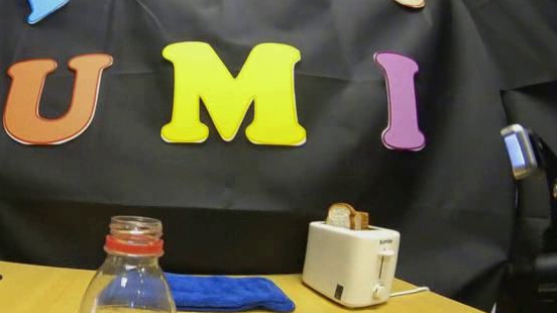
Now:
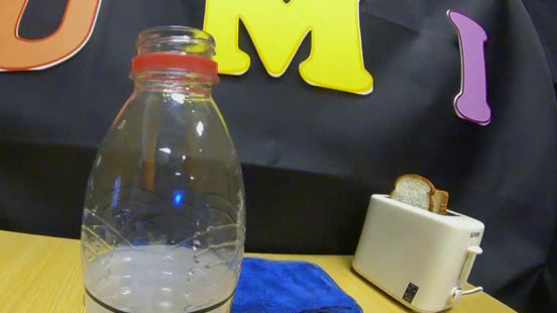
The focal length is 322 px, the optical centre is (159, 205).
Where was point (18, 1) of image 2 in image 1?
[35, 84]
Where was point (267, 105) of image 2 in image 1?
[223, 163]
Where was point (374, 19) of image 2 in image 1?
[308, 78]
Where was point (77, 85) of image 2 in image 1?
[84, 156]
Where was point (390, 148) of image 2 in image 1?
[322, 184]
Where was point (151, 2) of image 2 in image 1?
[135, 87]
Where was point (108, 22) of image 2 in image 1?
[105, 105]
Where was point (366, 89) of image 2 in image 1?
[300, 140]
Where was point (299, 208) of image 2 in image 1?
[253, 237]
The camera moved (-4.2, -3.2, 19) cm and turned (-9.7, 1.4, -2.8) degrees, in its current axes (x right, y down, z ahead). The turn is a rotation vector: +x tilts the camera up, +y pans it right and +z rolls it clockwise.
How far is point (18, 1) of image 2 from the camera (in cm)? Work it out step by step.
In image 1: (35, 84)
Lens distortion: too large to triangulate
Depth by eye ~ 46.1 cm
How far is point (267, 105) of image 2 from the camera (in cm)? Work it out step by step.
In image 1: (223, 163)
Lens distortion: too large to triangulate
Depth by eye ~ 45.1 cm
